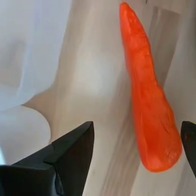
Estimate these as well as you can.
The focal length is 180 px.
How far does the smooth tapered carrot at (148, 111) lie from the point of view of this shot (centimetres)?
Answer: 13.7
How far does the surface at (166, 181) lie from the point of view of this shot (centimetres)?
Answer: 16.8
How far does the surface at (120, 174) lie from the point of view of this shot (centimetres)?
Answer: 17.4
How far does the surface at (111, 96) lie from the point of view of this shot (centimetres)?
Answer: 17.0
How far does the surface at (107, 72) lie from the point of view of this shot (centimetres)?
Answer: 16.9
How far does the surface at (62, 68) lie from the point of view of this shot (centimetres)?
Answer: 17.4
